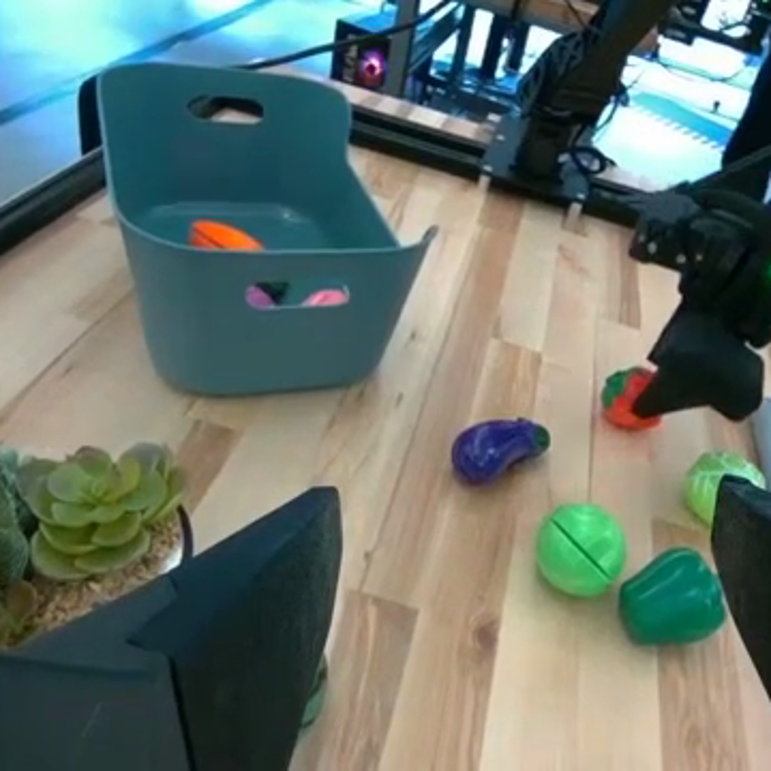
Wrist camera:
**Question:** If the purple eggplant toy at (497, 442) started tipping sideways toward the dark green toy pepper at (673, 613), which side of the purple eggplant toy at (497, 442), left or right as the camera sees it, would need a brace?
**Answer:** right

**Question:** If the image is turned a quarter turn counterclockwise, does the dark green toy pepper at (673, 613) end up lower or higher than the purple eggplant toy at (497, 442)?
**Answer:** higher

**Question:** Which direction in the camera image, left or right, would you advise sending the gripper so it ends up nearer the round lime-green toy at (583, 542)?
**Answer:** right

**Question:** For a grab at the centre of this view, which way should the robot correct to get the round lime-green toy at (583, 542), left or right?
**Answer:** right

